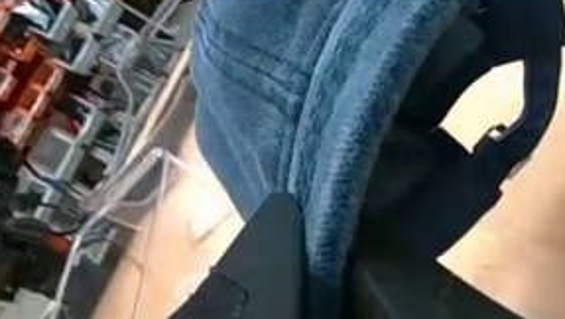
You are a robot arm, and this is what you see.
Could you estimate how far the point at [335, 91] is from the camera in inches? A rough figure will do. Just the number.
4
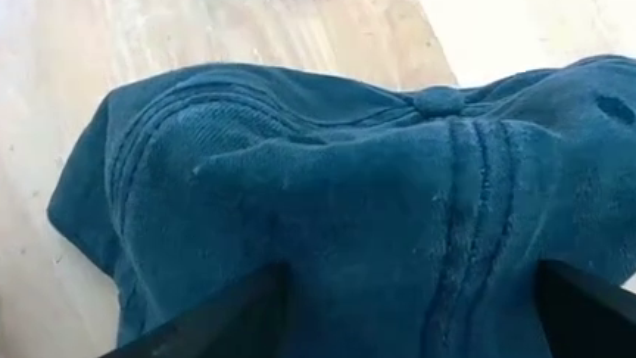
Could you estimate how far the point at [69, 223] is from the camera in inches? A rough figure will do. Just the number.
7
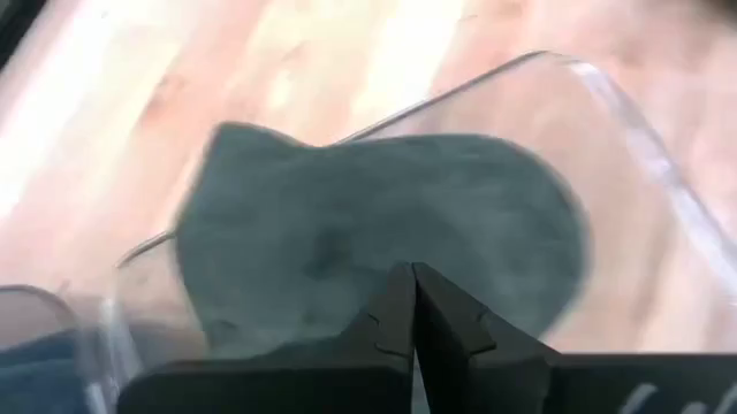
Could you estimate how far the point at [636, 133] is from the camera in inches? A rough figure will do. Just the number.
11
